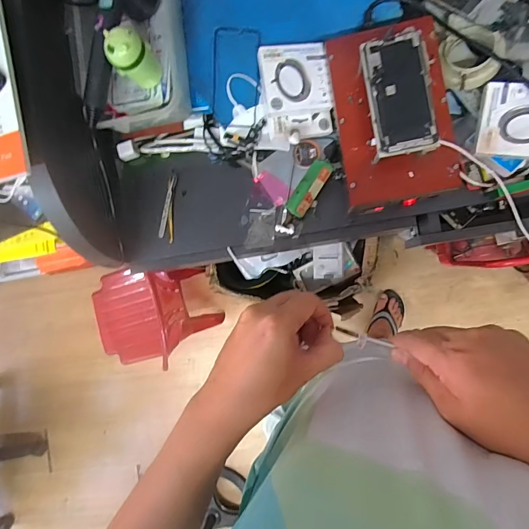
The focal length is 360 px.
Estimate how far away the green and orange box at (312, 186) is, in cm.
61.3
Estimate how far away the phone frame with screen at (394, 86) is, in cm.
49.0
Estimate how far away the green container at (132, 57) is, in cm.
53.7
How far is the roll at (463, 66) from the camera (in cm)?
55.2
